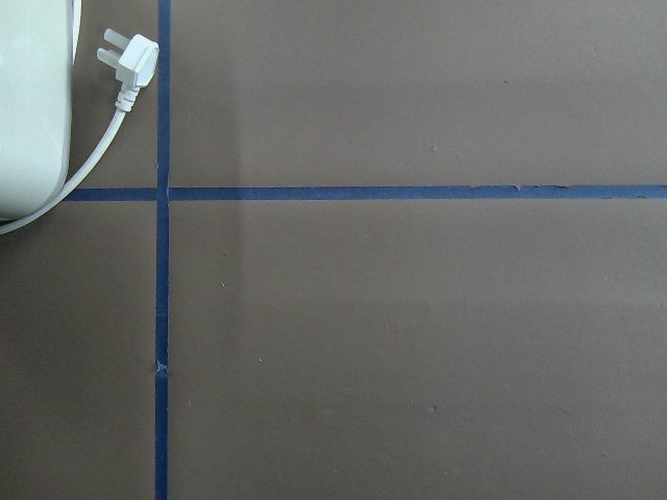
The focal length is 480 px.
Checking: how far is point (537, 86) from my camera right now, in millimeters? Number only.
359
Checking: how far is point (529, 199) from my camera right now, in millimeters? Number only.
358
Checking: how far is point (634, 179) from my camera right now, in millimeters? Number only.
353
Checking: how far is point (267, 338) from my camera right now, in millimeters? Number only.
370
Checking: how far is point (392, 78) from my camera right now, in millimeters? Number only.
367
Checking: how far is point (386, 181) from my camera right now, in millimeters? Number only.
366
